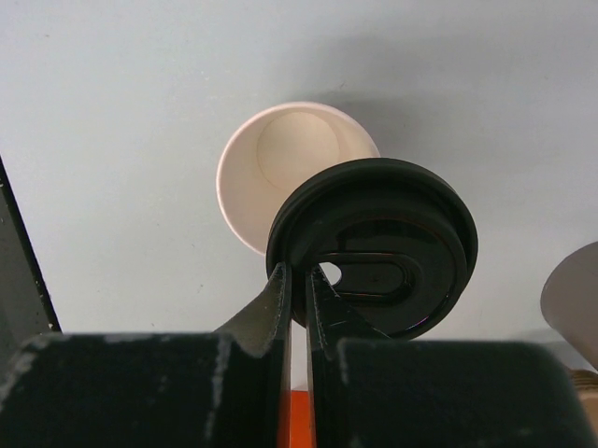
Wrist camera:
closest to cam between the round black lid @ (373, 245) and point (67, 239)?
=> the round black lid @ (373, 245)
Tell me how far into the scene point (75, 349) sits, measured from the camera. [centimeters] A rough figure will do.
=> 3 cm
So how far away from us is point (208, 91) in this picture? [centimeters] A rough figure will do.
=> 26 cm
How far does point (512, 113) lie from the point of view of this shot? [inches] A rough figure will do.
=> 11 in
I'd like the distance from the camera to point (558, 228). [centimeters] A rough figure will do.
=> 31 cm
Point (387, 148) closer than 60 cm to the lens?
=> yes
